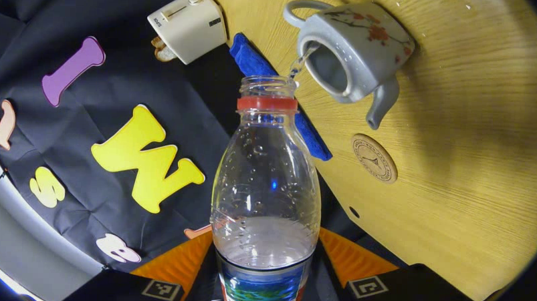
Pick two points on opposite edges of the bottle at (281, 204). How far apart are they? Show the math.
True span ≈ 5.3 cm
Endpoints: (212, 201), (320, 206)
Span in the image = √((320 - 212)² + (206 - 201)²) = 108 px
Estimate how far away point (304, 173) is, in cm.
9.8
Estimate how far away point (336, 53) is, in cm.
10.6
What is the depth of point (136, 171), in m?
0.619
